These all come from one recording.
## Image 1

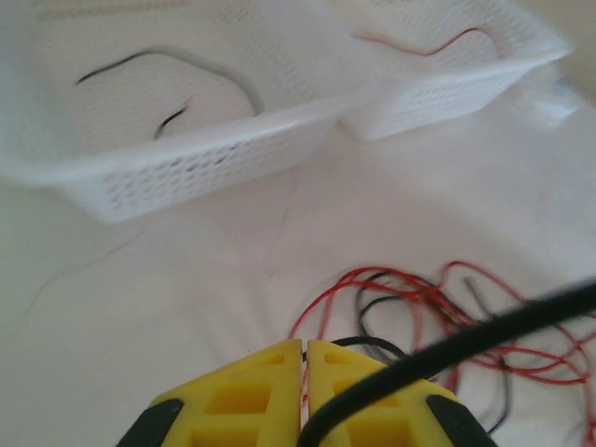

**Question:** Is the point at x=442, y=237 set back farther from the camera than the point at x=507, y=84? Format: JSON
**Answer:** {"result": false}

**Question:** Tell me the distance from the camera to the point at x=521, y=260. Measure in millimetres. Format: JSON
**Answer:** {"result_mm": 337}

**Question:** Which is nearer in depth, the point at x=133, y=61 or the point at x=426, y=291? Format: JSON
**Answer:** {"result": "point at x=426, y=291"}

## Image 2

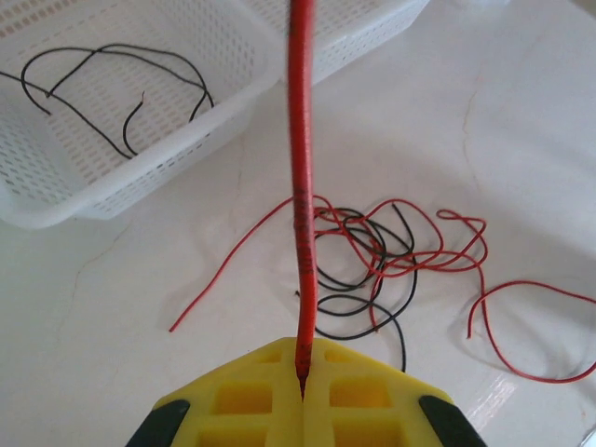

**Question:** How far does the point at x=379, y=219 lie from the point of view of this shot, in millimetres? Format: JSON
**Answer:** {"result_mm": 382}

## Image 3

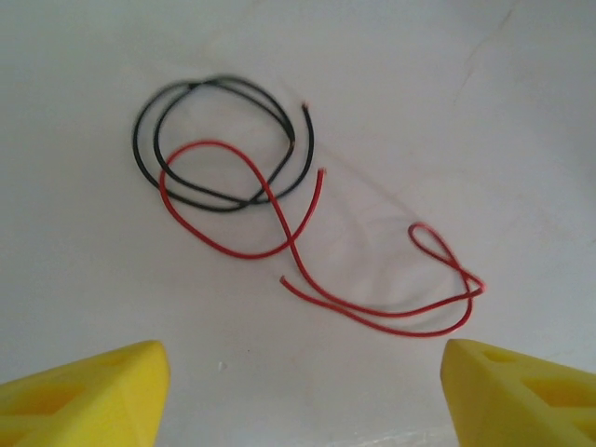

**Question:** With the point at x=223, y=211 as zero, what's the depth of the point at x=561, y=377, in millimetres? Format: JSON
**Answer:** {"result_mm": -149}

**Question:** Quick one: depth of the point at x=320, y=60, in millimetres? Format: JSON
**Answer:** {"result_mm": 249}

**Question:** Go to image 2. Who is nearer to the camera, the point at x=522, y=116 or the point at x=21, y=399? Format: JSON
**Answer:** {"result": "point at x=21, y=399"}

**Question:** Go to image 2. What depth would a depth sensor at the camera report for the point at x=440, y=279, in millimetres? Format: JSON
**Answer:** {"result_mm": 362}

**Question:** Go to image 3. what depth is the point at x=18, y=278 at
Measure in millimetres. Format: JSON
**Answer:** {"result_mm": 197}

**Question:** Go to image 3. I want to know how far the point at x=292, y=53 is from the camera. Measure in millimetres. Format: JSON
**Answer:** {"result_mm": 247}

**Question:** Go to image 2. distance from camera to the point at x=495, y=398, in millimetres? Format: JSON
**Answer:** {"result_mm": 326}

